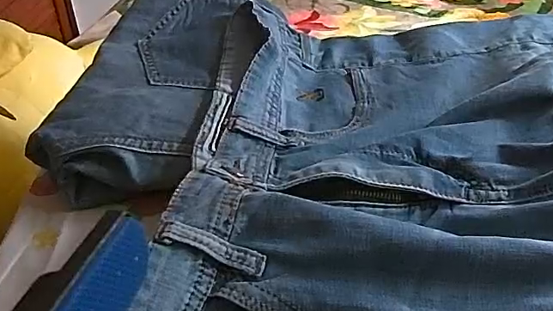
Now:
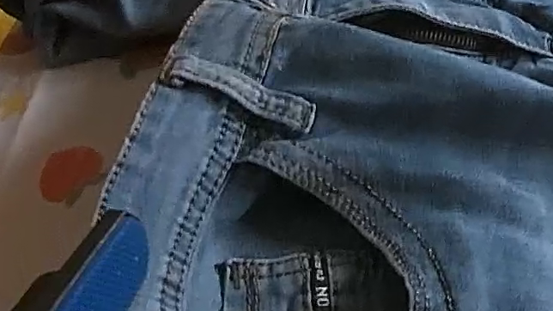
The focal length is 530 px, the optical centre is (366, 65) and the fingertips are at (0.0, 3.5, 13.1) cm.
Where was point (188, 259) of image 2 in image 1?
out of view
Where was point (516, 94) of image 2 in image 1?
[417, 245]
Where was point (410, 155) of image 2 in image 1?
[335, 291]
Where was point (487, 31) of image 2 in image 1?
[409, 187]
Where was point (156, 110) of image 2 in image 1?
[153, 261]
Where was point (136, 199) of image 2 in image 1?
out of view
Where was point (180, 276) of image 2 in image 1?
out of view
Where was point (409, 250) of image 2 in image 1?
out of view
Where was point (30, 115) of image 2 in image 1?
[59, 247]
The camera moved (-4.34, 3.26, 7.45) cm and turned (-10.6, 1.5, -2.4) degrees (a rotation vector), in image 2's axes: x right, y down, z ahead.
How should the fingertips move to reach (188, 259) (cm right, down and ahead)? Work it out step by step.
Match in image 1: out of view, so can't triangulate
Depth ≈ 16.4 cm
Right of the camera ≈ -6.0 cm
Down from the camera ≈ 6.6 cm
Offset = (right, down, depth) - fingertips = (-6.0, 6.6, 16.4) - (0.0, 3.5, 13.1) = (-6.0, 3.1, 3.3) cm
Between the fingers? no
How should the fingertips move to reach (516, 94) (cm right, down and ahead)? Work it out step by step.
Match in image 1: (417, 245)
Lens distortion: small
Without the rotation = (417, 245) rotated by (10.6, -1.5, 2.4) degrees = (396, 142)
Shift in x = 396 - 516 = -120 px
Pixels from centre = 396 - 366 = 30 px
Depth = (focal length * move right - pixels from centre * move ahead) / shift = (530 * (-4.34) - 30 * 7.45) / (-120) = (-2300.2 - 223.5) / (-120) = -2523.7 / (-120) = 21.0 cm
Right of the camera ≈ 6.1 cm
Down from the camera ≈ 1.2 cm
Offset = (right, down, depth) - fingertips = (6.1, 1.2, 21.0) - (0.0, 3.5, 13.1) = (6.1, -2.3, 7.9) cm
Between the fingers? no
